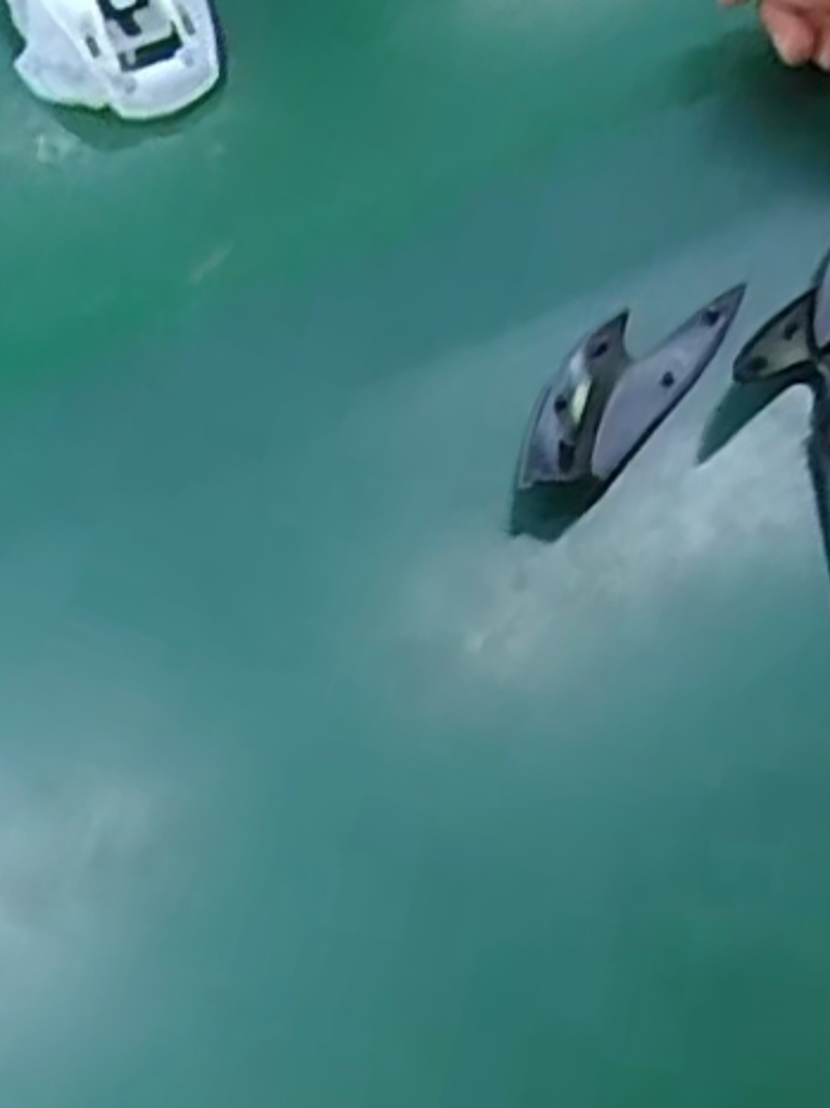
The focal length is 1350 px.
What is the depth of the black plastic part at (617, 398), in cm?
40.6
